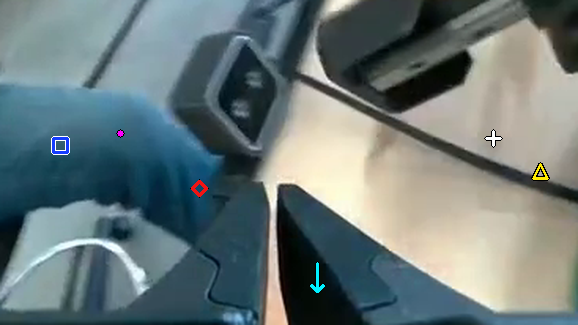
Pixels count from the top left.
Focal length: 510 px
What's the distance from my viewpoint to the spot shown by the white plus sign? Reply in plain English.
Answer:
The depth of the spot shown by the white plus sign is 0.212 meters.
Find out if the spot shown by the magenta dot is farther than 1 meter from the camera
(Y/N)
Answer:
N
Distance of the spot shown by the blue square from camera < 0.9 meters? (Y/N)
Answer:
Y
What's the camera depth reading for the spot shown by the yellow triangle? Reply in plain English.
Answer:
The depth of the spot shown by the yellow triangle is 0.197 meters.
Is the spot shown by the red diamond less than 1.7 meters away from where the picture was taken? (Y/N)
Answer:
Y
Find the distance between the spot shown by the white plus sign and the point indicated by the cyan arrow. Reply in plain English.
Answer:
The Euclidean distance from the spot shown by the white plus sign to the point indicated by the cyan arrow measures 0.158 meters.
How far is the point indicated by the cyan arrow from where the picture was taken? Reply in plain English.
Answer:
The point indicated by the cyan arrow is at a depth of 0.076 meters.
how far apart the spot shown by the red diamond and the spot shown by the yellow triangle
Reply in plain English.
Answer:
The segment joining the spot shown by the red diamond and the spot shown by the yellow triangle has a length of 0.529 meters.
